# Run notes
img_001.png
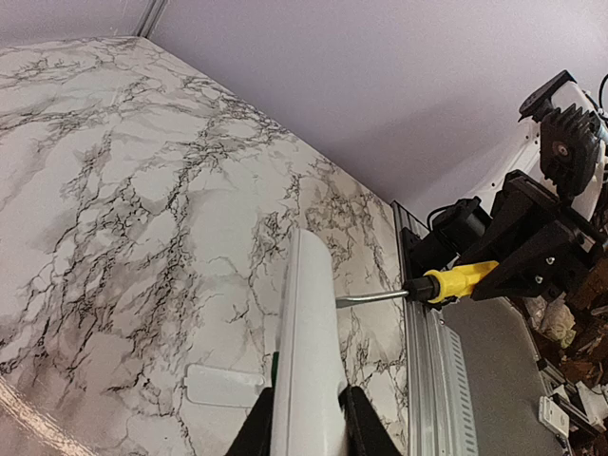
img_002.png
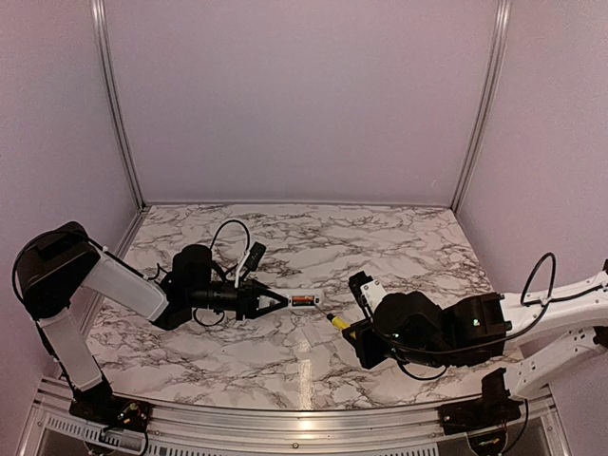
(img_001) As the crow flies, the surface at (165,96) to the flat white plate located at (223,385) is 43 cm.
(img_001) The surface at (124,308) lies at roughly 20 cm from the camera.
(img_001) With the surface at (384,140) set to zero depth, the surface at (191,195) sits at -33 cm.
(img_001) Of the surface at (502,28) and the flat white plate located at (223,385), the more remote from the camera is the surface at (502,28).
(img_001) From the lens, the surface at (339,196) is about 55 cm away.
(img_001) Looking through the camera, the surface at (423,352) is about 37 cm away.
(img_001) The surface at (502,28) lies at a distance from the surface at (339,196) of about 50 cm.
